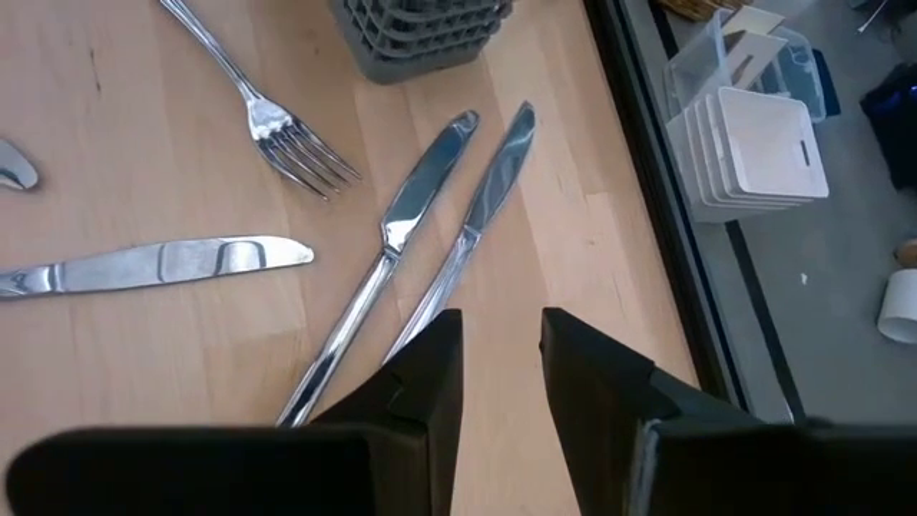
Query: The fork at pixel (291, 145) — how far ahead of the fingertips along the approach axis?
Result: 6.1in ahead.
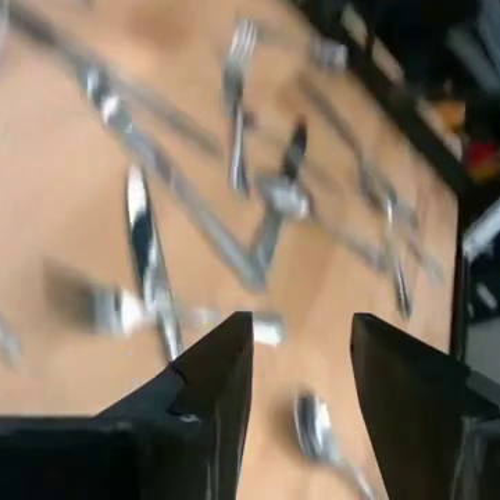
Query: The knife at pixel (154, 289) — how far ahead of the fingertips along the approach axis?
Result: 6.7in ahead.
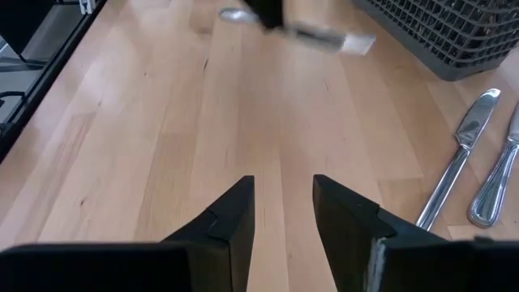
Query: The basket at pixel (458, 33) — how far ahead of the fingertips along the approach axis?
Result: 8.7in ahead.
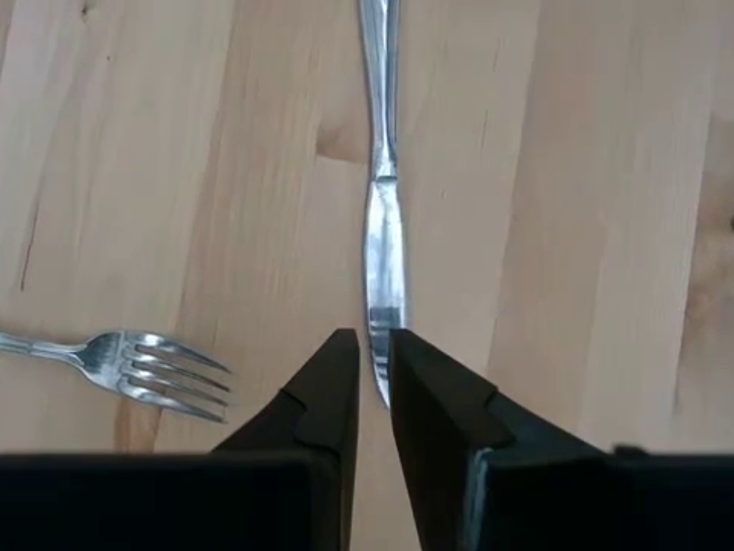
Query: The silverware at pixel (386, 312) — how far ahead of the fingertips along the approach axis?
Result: 4.1in ahead.
